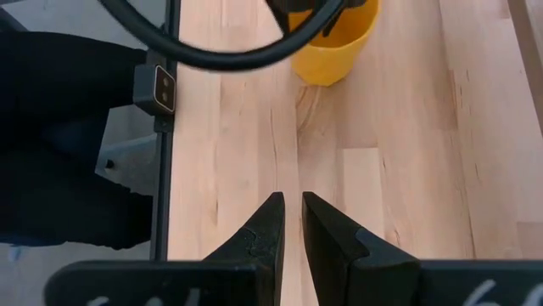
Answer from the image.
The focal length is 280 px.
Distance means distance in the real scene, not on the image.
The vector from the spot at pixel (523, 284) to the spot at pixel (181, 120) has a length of 0.34 m.
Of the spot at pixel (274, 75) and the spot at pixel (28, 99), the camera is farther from the spot at pixel (28, 99).
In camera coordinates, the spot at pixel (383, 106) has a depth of 0.33 m.
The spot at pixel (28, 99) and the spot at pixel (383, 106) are 0.57 m apart.
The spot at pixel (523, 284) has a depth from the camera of 0.04 m.
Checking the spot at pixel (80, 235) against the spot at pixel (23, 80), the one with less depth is the spot at pixel (23, 80).
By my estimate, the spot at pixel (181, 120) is 0.34 m from the camera.
